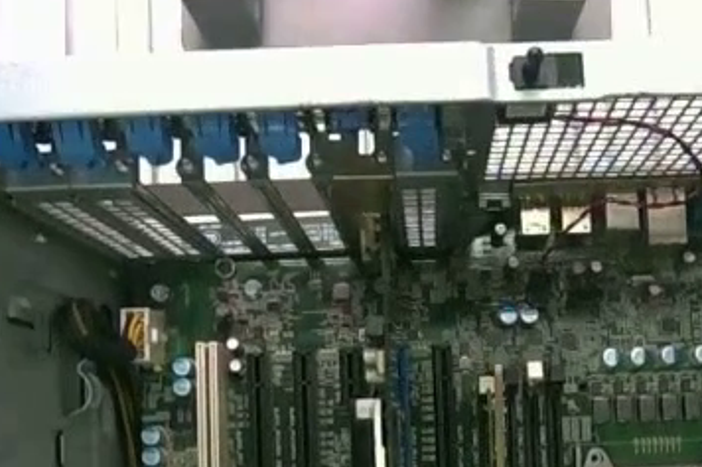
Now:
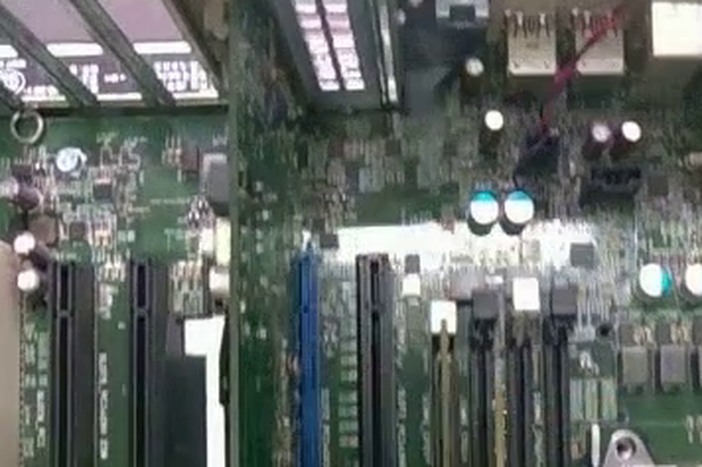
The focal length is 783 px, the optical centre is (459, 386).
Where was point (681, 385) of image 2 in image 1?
[630, 419]
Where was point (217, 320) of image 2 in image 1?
[377, 400]
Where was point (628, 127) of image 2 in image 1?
[594, 264]
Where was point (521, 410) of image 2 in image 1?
[532, 437]
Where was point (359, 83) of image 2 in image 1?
[433, 242]
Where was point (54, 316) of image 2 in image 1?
[250, 386]
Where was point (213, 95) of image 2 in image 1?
[340, 246]
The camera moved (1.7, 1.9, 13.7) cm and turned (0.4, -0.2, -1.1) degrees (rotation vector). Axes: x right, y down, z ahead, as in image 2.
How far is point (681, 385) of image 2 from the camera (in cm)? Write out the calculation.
Match in image 1: (630, 419)
Lens distortion: small
With the camera's turn undone = (630, 419) rotated by (-0.4, 0.2, 1.1) degrees = (632, 428)
Parallax in x = 632 − 681 = -49 px
Pixels from centre = 632 − 459 = 173 px
Depth = (focal length × move right − pixels from centre × move ahead) / parallax = (783 × 1.7 − 173 × 13.7) / (-49) = (1331.1 − 2370.1) / (-49) = -1039 / (-49) = 21.2 cm
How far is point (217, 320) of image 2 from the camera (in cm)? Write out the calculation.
Match in image 1: (377, 400)
Lens distortion: small
With the camera's turn undone = (377, 400) rotated by (-0.4, 0.2, 1.1) degrees = (379, 404)
Parallax in x = 379 − 217 = 162 px
Pixels from centre = 379 − 459 = -80 px
Depth = (focal length × move right − pixels from centre × move ahead) / parallax = (783 × 1.7 − (-80) × 13.7) / 162 = (1331.1 − (-1096)) / 162 = 2427.1 / 162 = 15.0 cm
